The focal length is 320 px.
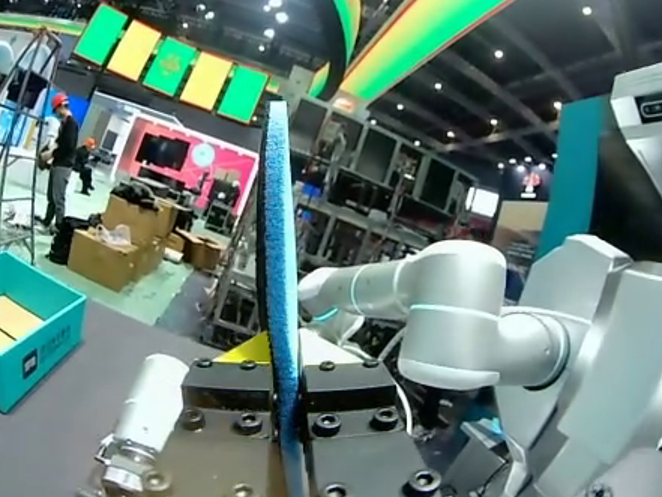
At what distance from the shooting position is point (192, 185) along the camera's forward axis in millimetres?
6067

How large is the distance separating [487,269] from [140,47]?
26.510 feet

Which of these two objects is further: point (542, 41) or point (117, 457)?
point (542, 41)

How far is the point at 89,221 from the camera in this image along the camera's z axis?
247.6 centimetres

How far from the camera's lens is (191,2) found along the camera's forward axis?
4910mm

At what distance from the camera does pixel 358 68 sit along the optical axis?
5.37 m

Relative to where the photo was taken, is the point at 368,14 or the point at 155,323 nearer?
the point at 155,323

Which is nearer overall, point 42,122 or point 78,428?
point 78,428

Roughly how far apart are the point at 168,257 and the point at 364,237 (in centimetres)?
278.4

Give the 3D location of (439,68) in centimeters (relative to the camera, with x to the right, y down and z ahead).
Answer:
(230.3, -358.8, 548.1)

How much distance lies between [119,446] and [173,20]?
8.30 meters

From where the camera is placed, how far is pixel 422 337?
0.35m

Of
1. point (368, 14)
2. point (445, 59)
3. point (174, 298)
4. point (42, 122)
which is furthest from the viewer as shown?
point (445, 59)

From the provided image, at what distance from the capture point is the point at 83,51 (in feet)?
15.04

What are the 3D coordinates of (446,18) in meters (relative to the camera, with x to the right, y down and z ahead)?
(1.744, -3.167, 3.425)

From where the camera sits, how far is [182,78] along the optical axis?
5.80 meters

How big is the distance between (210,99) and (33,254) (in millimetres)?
5434

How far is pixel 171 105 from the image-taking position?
593.4cm

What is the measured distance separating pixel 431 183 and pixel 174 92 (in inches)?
240.25

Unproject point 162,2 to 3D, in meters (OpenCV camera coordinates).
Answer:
(-3.598, -5.325, 4.649)

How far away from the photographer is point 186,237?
397.1 cm

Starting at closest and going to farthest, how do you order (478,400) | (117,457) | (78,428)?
(117,457)
(78,428)
(478,400)

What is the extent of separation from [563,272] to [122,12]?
8.70 m
